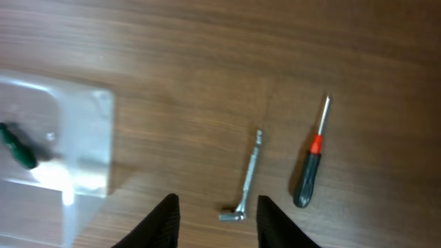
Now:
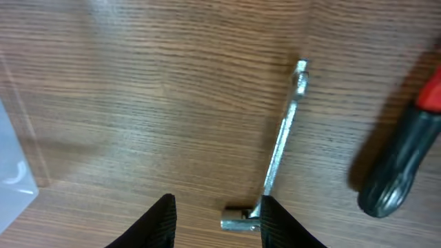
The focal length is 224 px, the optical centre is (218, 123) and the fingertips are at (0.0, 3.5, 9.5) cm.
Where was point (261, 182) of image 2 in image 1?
[242, 191]
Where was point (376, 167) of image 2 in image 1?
[298, 181]
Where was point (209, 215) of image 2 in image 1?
[212, 214]
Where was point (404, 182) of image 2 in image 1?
[309, 188]
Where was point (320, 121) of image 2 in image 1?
[270, 158]
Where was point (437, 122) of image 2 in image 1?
[317, 159]
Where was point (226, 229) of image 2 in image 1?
[222, 220]
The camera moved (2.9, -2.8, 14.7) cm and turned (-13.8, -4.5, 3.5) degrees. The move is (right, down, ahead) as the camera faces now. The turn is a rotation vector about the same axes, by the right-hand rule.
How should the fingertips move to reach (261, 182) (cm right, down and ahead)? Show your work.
In image 1: (242, 191)
Lens distortion: small
Without the rotation = (242, 191) rotated by (13.8, 4.5, -3.5) degrees = (261, 133)
Parallax in y = 133 − 182 = -49 px
Pixels from centre = 133 − 123 = 10 px
Depth = (focal length × move down − pixels from centre × move ahead) / parallax = (224 × (-2.8) − 10 × 14.7) / (-49) = (-627.2 − 147) / (-49) = -774.2 / (-49) = 15.8 cm
Right of the camera = (x − centre x) × depth / focal length = (261 − 218) × 15.8 / 224 = 3.0 cm
Down from the camera = (y − centre y) × depth / focal length = (182 − 123) × 15.8 / 224 = 4.2 cm
From the fingertips = (right, down, depth) − fingertips = (3.0, 4.2, 15.8) − (0.0, 3.5, 9.5) = (3.0, 0.7, 6.3) cm
Is that point where the fingertips would close? no
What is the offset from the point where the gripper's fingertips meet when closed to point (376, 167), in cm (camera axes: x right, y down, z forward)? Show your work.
In image 1: (298, 181)
Lens distortion: small
Without the rotation = (298, 181) rotated by (13.8, 4.5, -3.5) degrees = (318, 121)
Parallax in x = 318 − 376 = -58 px
Pixels from centre = 318 − 218 = 100 px
Depth = (focal length × move right − pixels from centre × move ahead) / parallax = (224 × 2.9 − 100 × 14.7) / (-58) = (649.6 − 1470) / (-58) = -820.4 / (-58) = 14.1 cm
Right of the camera ≈ 10.1 cm
Down from the camera ≈ 2.8 cm
From the fingertips = (right, down, depth) − fingertips = (10.1, 2.8, 14.1) − (0.0, 3.5, 9.5) = (10.1, -0.7, 4.6) cm
Is that point where the fingertips would close? no
